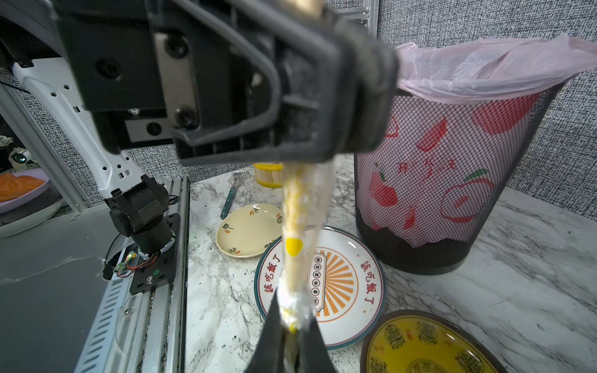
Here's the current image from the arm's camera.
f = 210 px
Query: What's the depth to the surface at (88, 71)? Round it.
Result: 7 centimeters
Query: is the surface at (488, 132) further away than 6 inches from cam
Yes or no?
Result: Yes
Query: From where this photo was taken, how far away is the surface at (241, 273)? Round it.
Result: 38 centimeters
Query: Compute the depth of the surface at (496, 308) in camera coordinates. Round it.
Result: 28 centimeters
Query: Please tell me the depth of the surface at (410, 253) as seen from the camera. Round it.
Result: 33 centimeters
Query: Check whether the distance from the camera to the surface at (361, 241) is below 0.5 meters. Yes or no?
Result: Yes
